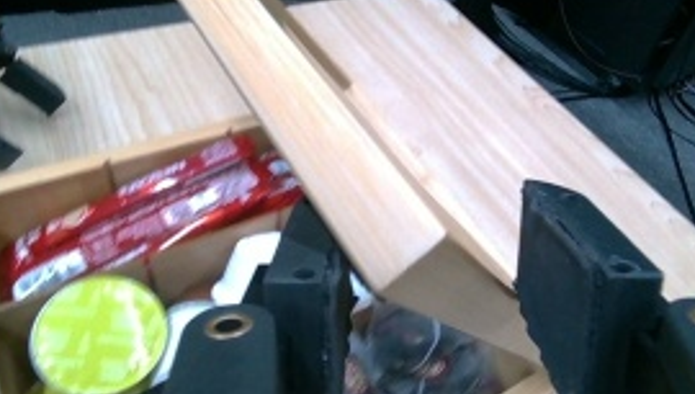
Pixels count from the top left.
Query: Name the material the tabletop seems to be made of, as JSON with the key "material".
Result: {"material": "wood"}
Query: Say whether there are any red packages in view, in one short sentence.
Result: Yes, there are shiny red packages in view.
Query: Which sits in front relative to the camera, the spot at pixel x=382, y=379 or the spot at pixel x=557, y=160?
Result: The spot at pixel x=382, y=379.
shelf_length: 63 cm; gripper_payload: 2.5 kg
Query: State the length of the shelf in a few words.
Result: 63 cm
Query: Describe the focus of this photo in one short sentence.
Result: The photo is somewhat soft and blurry overall.
